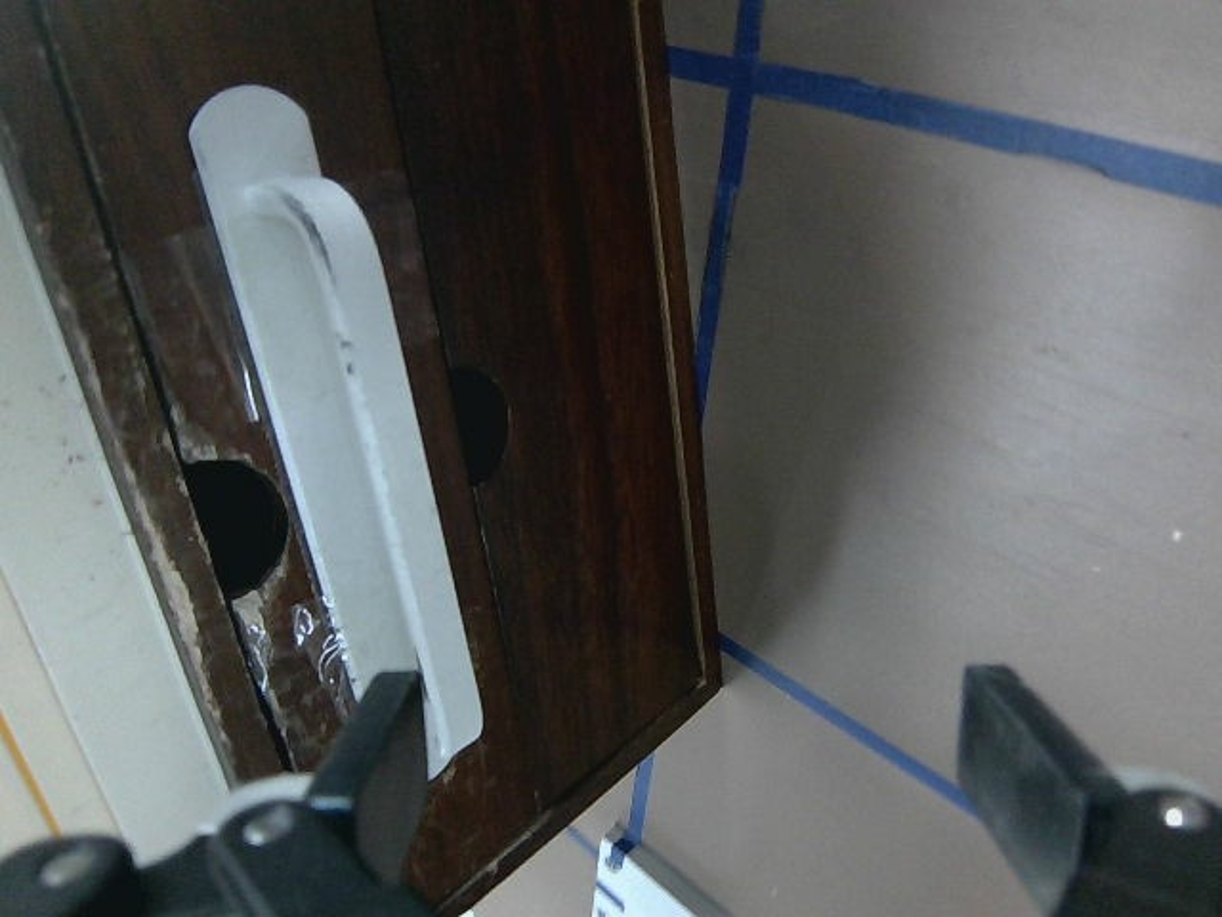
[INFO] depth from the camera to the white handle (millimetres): 198
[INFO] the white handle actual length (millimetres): 180
